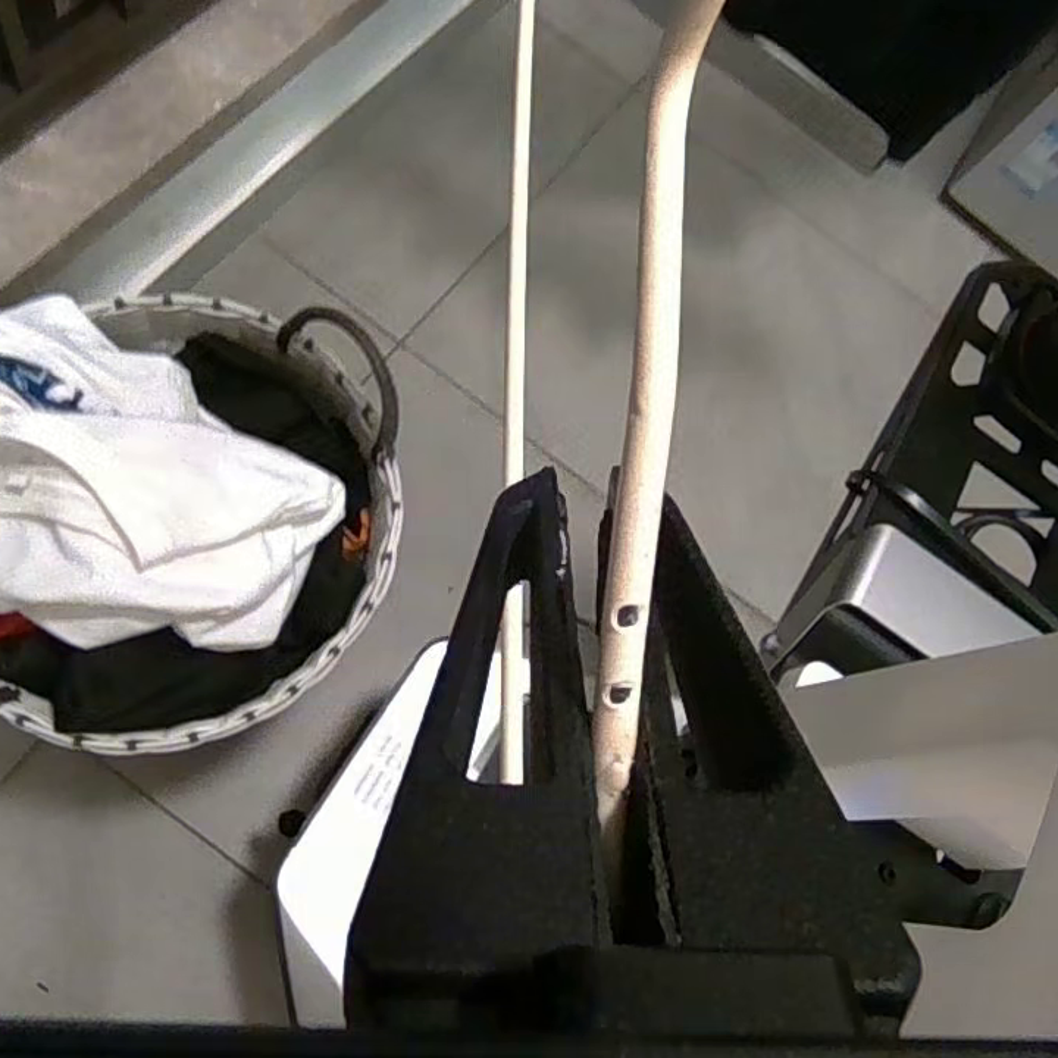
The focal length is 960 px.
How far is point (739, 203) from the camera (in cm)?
139.4
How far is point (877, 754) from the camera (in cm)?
36.1
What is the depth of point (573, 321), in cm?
125.8
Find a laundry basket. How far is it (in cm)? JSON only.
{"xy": [152, 325], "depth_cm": 77.6}
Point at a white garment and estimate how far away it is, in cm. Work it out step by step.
Pixel: (106, 516)
Opposite edges: (9, 612), (160, 356)
Apparent size = sqrt((160 - 9)**2 + (612 - 356)**2) = 297 px
Real size ~ 19.8 cm
Distance = focal length * real size / apparent size = 960 * 19.8 / 297 = 64.0 cm
